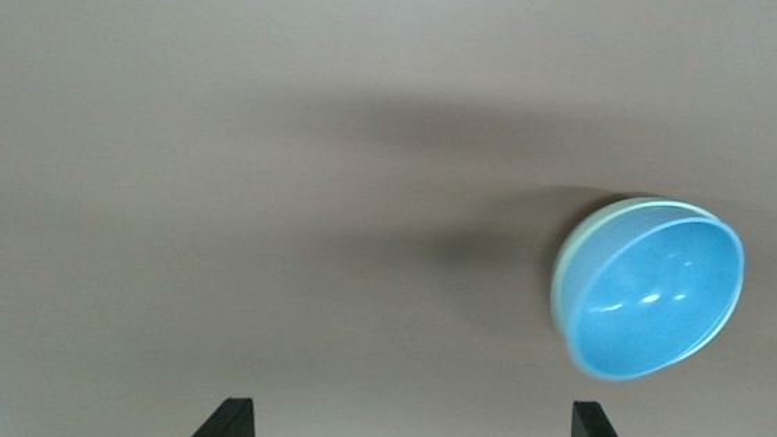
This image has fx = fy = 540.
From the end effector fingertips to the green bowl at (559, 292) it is 9 inches.
